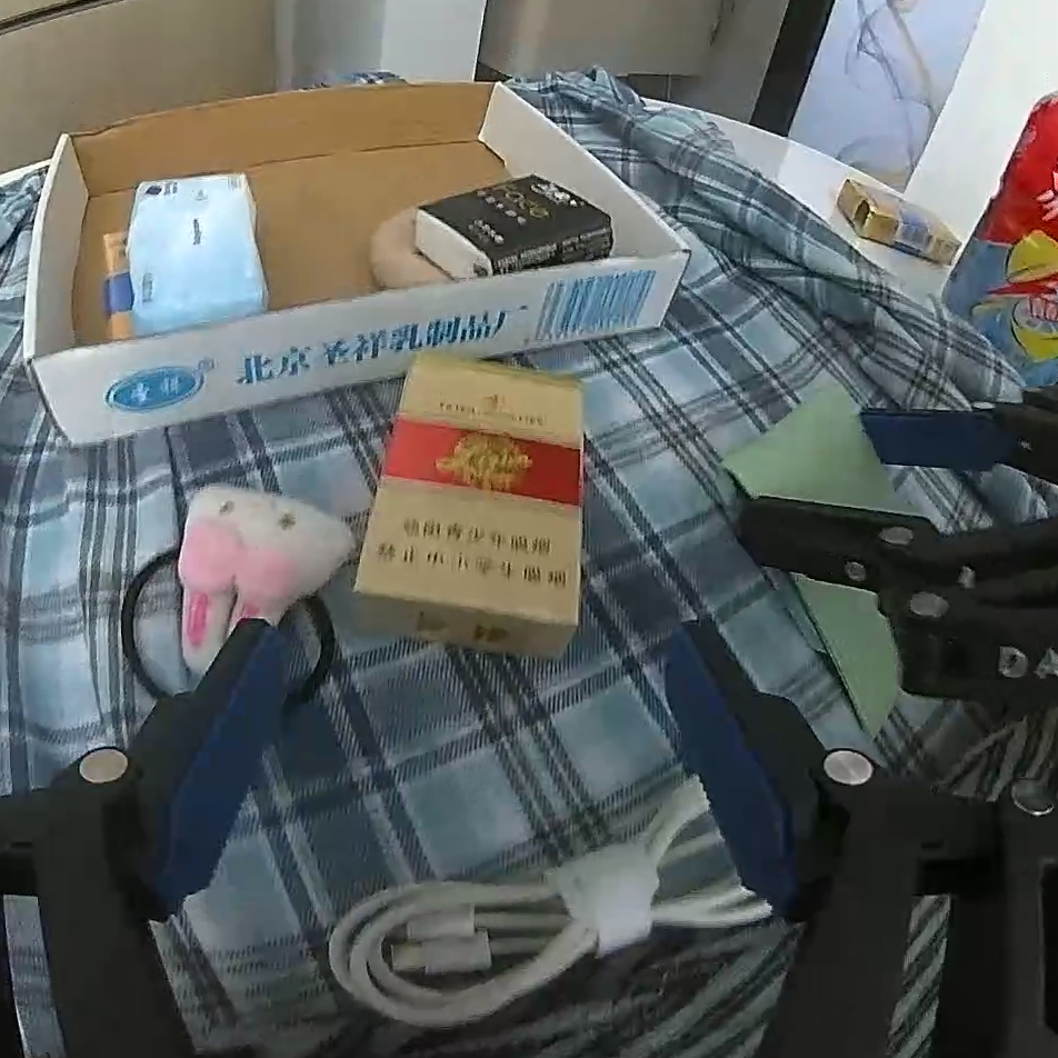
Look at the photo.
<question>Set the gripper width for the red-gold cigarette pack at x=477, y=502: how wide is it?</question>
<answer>5.6 centimeters</answer>
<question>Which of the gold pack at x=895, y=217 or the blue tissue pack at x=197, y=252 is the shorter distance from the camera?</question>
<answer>the blue tissue pack</answer>
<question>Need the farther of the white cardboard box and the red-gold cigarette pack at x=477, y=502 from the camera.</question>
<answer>the white cardboard box</answer>
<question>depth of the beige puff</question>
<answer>26.4 centimeters</answer>
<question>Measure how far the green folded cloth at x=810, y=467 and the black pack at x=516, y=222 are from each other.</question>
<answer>13.7 centimeters</answer>
